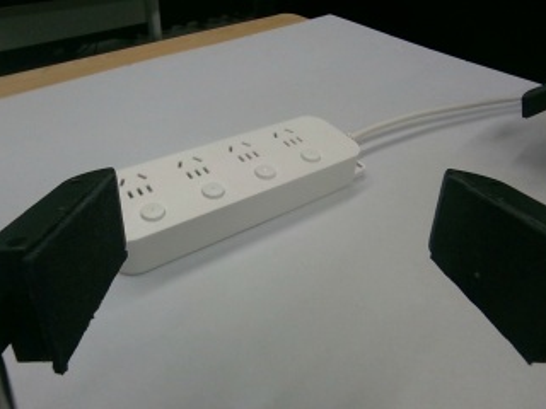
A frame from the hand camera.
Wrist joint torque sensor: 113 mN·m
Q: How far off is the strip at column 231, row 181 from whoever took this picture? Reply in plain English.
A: Maybe 25.3 cm.
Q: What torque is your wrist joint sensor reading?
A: My wrist joint torque sensor reads 113 mN·m.
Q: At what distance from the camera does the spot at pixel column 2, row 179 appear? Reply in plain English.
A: Close to 27.9 cm.
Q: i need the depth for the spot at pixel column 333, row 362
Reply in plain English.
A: Somewhere near 20.0 cm.
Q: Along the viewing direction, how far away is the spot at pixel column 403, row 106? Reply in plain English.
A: Approximately 43.6 cm.
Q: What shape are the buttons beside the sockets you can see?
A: The buttons are round.
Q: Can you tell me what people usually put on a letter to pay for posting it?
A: A postage stamp
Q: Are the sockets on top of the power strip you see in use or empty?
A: They're all empty.
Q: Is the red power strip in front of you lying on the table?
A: There's a power strip on the table, but it's white, not red.
